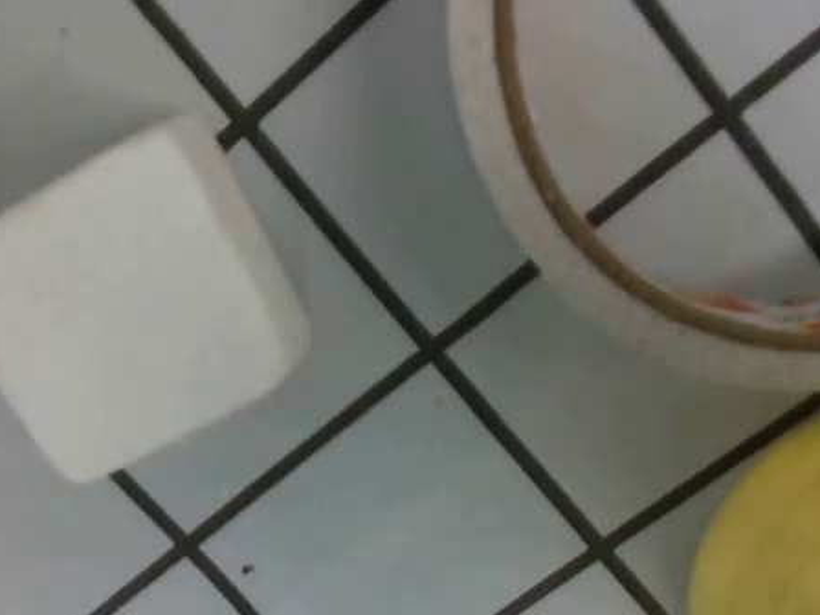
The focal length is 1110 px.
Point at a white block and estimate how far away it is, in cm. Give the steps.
Location: (116, 301)
Opposite edges: (55, 180), (188, 431)
Apparent size = √((188 − 55)² + (431 − 180)²) = 284 px
True size ≈ 3.3 cm
Depth = focal length × true size ÷ apparent size = 1110 × 3.3 ÷ 284 = 12.9 cm
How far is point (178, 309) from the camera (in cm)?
13.2
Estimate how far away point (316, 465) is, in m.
0.167
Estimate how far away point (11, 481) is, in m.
0.171
